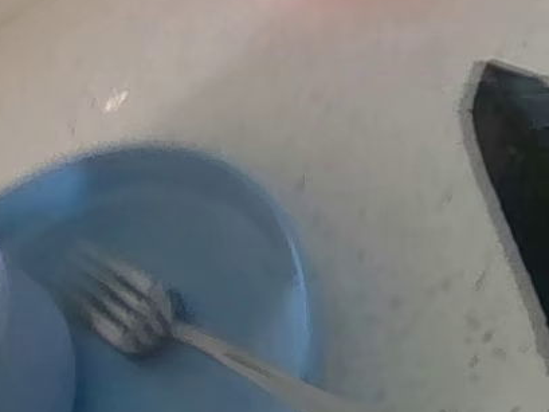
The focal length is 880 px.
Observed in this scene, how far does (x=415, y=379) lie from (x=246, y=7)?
0.661 ft

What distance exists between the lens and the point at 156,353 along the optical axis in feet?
0.92

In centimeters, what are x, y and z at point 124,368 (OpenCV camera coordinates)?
(-5.0, 5.3, 28.4)

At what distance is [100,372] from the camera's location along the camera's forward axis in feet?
0.94

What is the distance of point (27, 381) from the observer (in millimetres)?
254

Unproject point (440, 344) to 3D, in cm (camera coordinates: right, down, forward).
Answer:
(4.1, 3.5, 24.0)

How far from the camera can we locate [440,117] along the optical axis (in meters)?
0.29

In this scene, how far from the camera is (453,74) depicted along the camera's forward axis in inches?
11.57

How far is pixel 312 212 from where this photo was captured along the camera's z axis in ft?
0.96

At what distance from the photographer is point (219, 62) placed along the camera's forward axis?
0.37m

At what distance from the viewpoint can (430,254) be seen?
25.8cm

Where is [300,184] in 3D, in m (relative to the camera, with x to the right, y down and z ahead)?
(0.007, -0.008, 0.302)

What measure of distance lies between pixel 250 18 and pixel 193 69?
0.108 ft

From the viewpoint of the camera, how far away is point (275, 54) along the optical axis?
0.35 m

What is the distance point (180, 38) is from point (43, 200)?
4.26 inches

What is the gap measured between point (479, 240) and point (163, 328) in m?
0.10

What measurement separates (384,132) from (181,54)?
12.9cm
